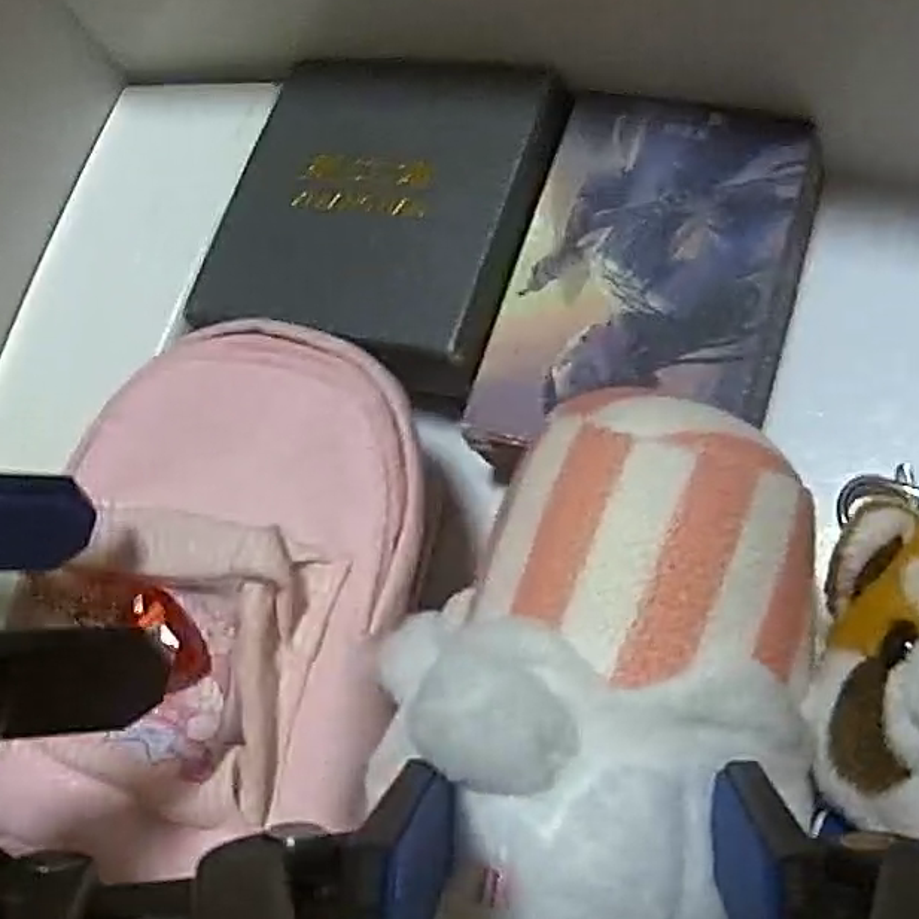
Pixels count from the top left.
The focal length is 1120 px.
### Is the right half of the image free of the part of the pink mini backpack located at (252, 472)?
yes

### Which half of the picture (right or left) would you mask so that the striped hat located at (650, 533) stays visible?
left

### Using clock directions with 12 straight ahead, is the striped hat located at (650, 533) nearer 3 o'clock or 9 o'clock for someone in front of the camera facing it?
9 o'clock

